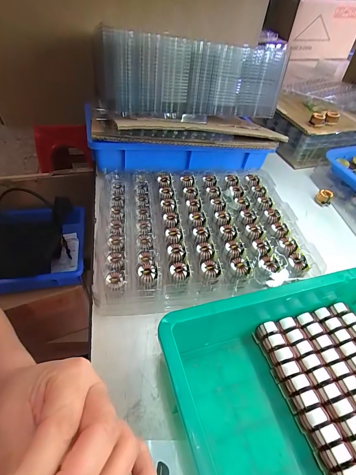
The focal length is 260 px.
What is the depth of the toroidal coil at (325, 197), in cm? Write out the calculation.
Endpoints: (314, 197), (333, 197)
Real size ≈ 3.7 cm
Size in pixels = 333 - 314 = 19 px
Distance from the camera = focal length * real size / size in pixels = 260 * 3.7 / 19 = 50.6 cm
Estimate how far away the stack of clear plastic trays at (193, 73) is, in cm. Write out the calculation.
Endpoints: (99, 70), (280, 85)
Real size ≈ 31.5 cm
Size in pixels = sqrt((280 - 99)^2 + (85 - 70)^2) = 182 px
Distance from the camera = focal length * real size / size in pixels = 260 * 31.5 / 182 = 45.0 cm
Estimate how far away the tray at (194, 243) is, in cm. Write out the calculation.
Endpoints: (93, 268), (325, 266)
Real size ≈ 36.1 cm
Size in pixels = sqrt((325 - 93)^2 + (268 - 266)^2) = 232 px
Distance from the camera = focal length * real size / size in pixels = 260 * 36.1 / 232 = 40.5 cm
